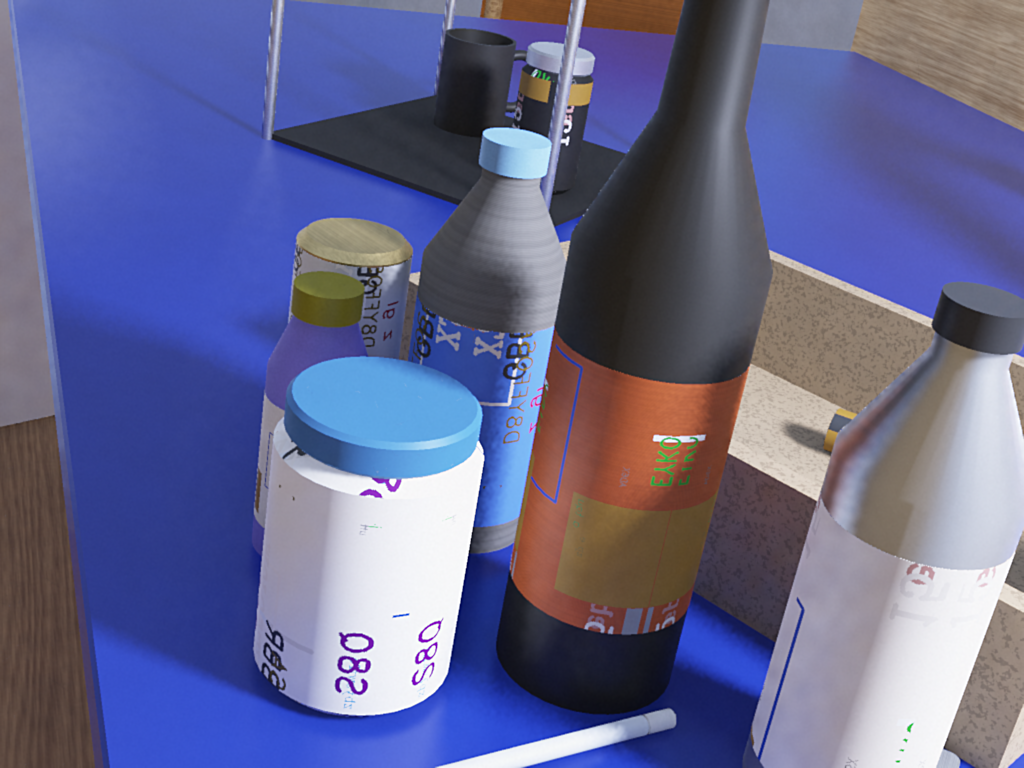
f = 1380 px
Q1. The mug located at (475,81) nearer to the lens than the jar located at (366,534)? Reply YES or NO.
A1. NO

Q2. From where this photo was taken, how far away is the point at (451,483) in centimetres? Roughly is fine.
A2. Estimated at 50 cm.

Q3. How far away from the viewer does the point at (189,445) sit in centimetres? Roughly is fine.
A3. The camera is 70 cm from the point at (189,445).

